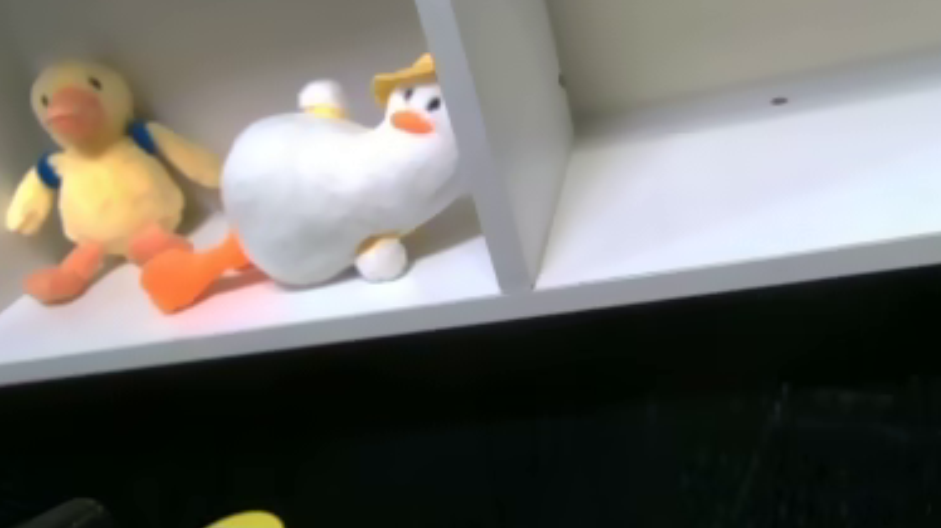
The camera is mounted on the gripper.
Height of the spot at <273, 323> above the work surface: 8.6cm
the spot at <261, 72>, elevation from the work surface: 16.0cm
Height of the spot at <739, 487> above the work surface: 0.0cm
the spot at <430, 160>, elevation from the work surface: 13.4cm
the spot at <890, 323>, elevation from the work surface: 0.0cm
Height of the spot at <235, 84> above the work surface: 15.6cm
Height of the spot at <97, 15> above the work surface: 21.2cm
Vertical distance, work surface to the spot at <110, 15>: 21.1cm
